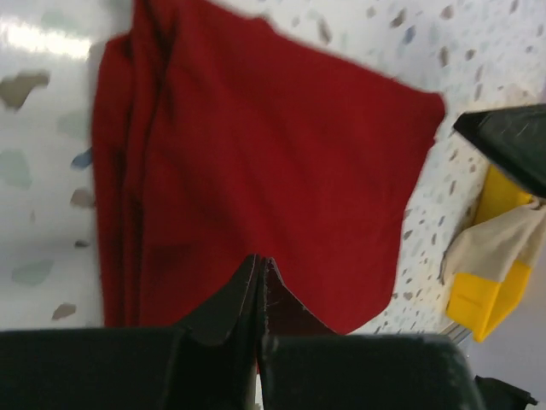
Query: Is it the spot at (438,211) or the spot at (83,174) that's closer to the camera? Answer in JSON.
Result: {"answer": "spot at (83,174)"}
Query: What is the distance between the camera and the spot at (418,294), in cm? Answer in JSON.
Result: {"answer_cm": 45.7}
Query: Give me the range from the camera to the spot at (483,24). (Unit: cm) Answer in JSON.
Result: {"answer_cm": 36.0}
